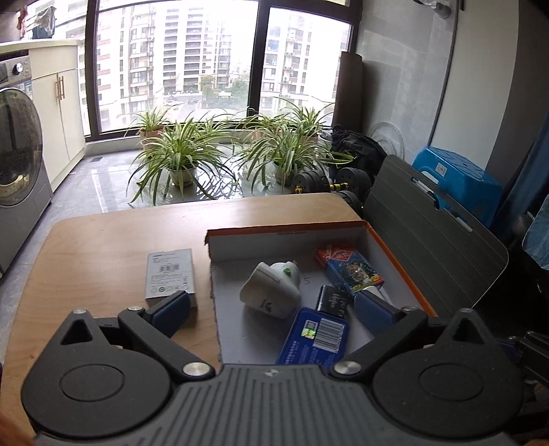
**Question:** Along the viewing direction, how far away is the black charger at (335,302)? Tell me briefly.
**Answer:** Somewhere near 0.250 m.

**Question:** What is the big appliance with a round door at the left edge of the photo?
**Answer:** It looks like a front-loading washing machine.

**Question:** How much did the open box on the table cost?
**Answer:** I can't tell what the box cost from a photo.

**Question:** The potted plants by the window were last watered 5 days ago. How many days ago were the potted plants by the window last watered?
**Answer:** 5 days ago

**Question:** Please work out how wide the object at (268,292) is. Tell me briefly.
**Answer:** About 0.055 m.

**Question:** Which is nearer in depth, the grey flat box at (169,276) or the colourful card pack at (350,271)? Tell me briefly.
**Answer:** the grey flat box

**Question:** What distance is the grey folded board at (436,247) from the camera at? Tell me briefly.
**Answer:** The grey folded board at (436,247) sits about 0.635 m away.

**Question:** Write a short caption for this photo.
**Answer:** A robot gripper reaches over a wooden table holding an open box of small items, with leafy plants by a window behind it.

